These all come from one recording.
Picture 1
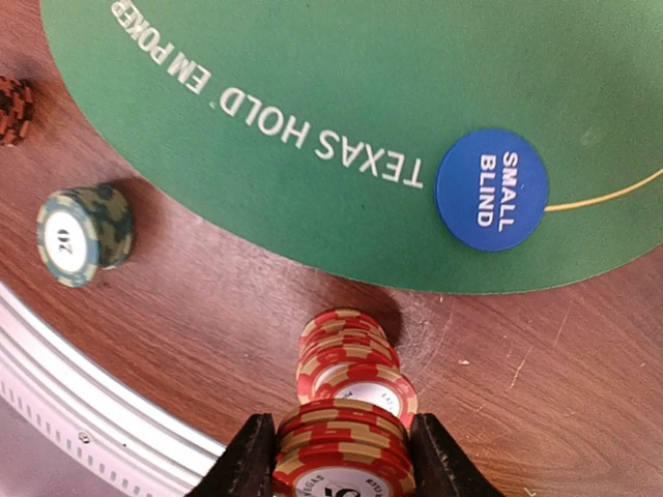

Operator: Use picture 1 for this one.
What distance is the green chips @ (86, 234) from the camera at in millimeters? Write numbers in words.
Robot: One hundred fifteen millimetres
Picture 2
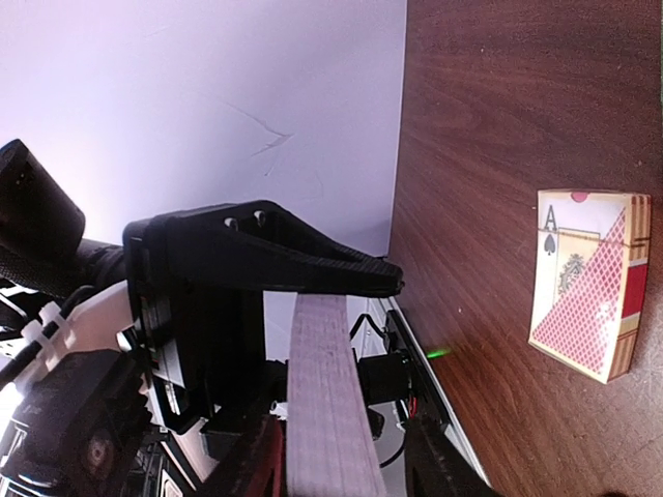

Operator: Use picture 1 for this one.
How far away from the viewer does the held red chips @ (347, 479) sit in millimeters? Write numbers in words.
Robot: Seventy millimetres
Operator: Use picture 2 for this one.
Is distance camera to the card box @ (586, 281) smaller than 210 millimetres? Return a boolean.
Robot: True
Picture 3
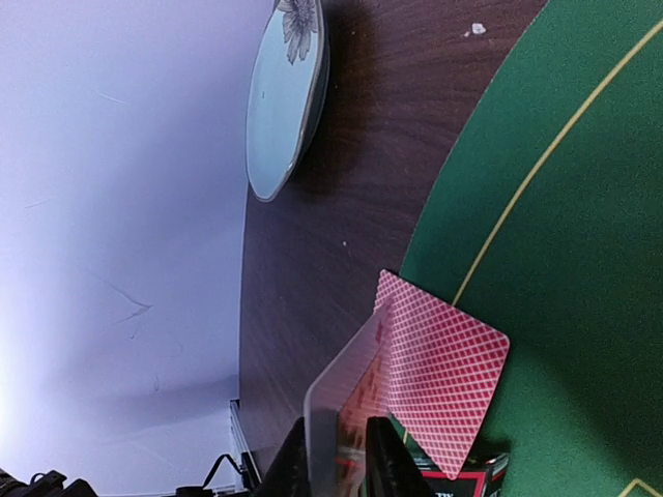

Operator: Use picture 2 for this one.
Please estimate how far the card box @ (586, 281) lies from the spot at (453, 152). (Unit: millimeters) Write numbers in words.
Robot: One hundred ninety-four millimetres
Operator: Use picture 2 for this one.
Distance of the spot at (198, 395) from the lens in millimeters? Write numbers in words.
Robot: One hundred forty-two millimetres
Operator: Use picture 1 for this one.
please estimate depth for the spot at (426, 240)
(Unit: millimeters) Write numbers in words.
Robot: One hundred thirty-seven millimetres
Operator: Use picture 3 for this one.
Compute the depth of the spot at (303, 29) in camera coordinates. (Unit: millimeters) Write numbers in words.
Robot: Two hundred sixty-one millimetres
